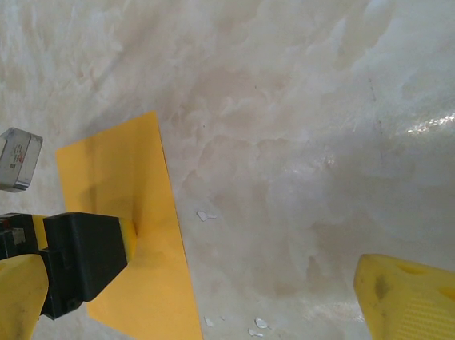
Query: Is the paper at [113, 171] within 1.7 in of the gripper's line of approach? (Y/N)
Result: N
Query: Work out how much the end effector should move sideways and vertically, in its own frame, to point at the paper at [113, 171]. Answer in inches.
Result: 3.0 in left / 2.6 in down
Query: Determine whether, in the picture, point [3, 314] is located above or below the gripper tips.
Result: below
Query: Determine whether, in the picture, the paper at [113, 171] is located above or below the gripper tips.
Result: above
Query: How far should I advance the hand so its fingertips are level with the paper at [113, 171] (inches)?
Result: 6.9 in
